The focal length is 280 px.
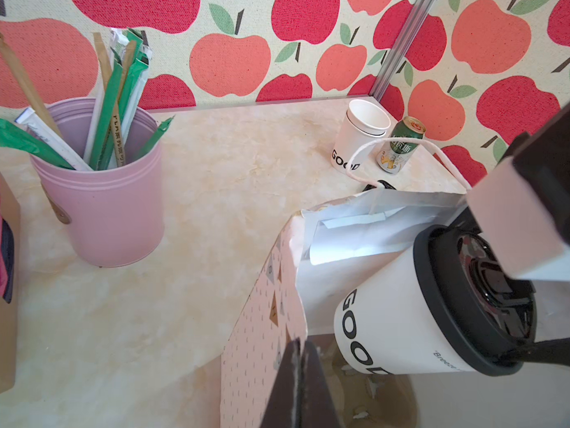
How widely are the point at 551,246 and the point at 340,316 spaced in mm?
184

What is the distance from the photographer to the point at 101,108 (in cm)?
27.4

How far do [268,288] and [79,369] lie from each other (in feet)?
0.856

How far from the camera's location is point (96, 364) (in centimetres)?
30.2

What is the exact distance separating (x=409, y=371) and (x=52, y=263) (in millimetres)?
389

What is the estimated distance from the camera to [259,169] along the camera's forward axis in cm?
52.9

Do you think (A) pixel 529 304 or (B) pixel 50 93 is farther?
(B) pixel 50 93

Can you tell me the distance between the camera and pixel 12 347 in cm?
28.2

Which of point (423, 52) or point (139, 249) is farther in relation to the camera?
point (423, 52)

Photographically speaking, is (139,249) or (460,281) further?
(139,249)

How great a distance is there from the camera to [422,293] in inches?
6.17

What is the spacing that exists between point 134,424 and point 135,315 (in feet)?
0.322

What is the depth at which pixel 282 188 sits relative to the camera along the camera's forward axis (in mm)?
518

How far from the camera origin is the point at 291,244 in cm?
13.3

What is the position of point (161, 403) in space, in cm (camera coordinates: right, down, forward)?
(-12.3, 17.7, 29.9)

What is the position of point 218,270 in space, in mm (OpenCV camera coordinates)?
(-91, 72, 393)

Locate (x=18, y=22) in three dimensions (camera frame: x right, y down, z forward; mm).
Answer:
(-365, -246, 385)

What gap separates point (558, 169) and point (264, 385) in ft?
0.509

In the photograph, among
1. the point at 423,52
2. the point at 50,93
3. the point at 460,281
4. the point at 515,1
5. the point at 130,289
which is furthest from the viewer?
the point at 423,52

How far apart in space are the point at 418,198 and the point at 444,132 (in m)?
0.744

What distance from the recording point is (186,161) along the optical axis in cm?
48.8

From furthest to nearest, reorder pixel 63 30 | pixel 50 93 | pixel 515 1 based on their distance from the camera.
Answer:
pixel 515 1, pixel 50 93, pixel 63 30

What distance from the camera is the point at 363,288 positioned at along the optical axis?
0.220m
